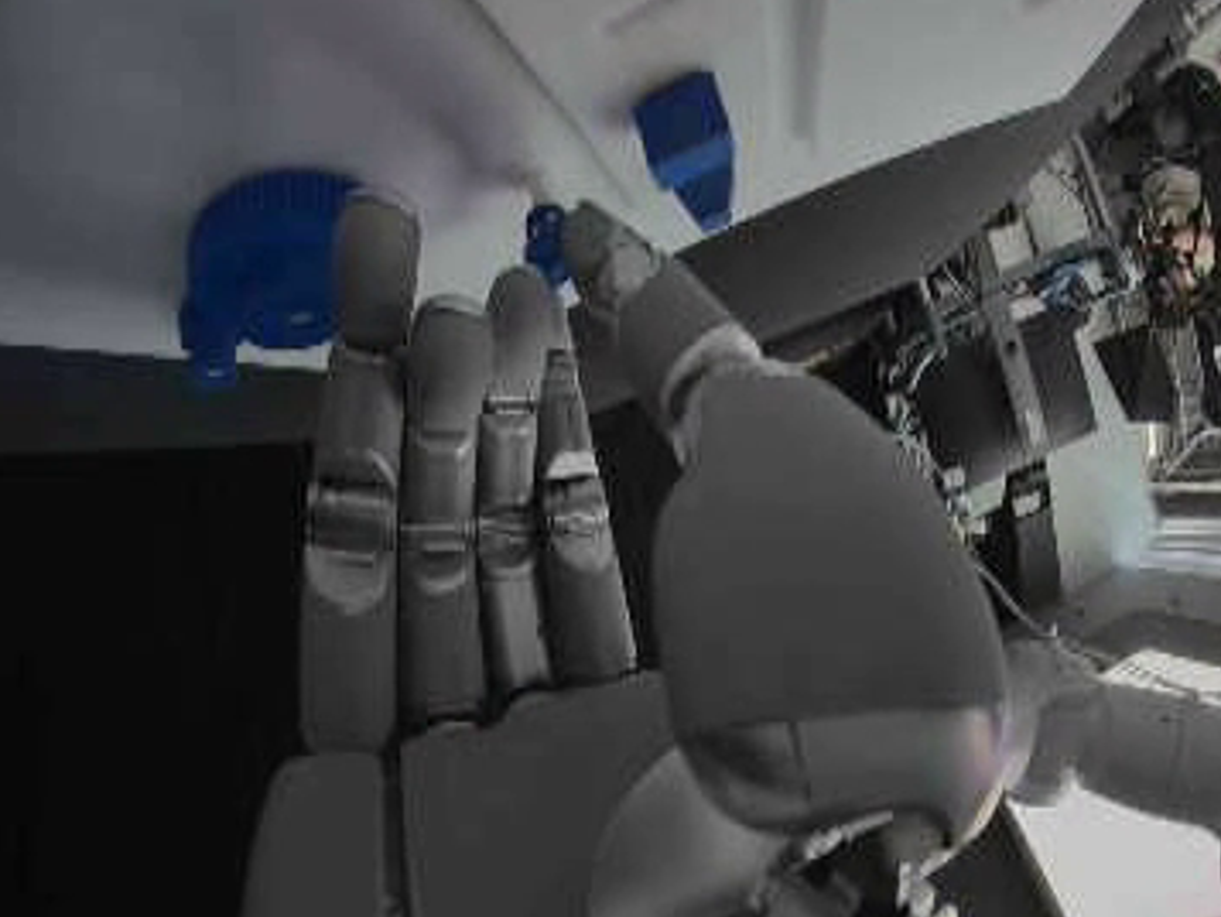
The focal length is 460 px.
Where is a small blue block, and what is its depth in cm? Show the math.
Location: (689, 131)
Edges: (647, 168), (732, 140)
Apparent size = √((732 - 647)² + (168 - 140)²) = 89 px
Actual size ≈ 2.1 cm
Depth = focal length × actual size / apparent size = 460 × 2.1 / 89 = 10.9 cm
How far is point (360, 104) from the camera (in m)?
0.082
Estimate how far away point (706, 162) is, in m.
0.105
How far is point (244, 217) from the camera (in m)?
0.081
